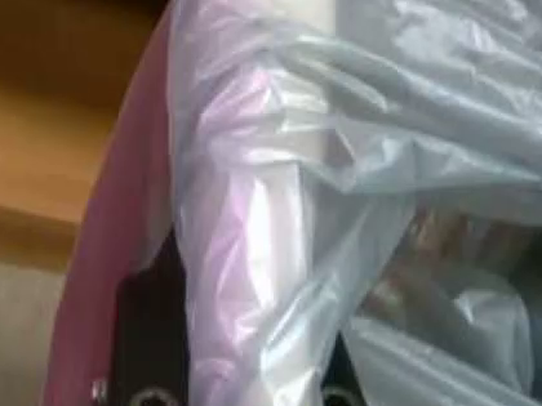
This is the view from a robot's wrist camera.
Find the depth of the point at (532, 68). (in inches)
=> I'd estimate 5.4 in.
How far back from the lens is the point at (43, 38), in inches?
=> Approximately 19.8 in.
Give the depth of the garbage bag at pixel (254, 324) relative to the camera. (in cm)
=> The depth is 9.6 cm.
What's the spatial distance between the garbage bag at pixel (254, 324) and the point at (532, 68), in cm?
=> It comes to 7.4 cm.
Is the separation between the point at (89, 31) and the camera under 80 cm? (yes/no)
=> yes
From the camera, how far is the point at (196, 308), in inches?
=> It's roughly 4.0 in from the lens.
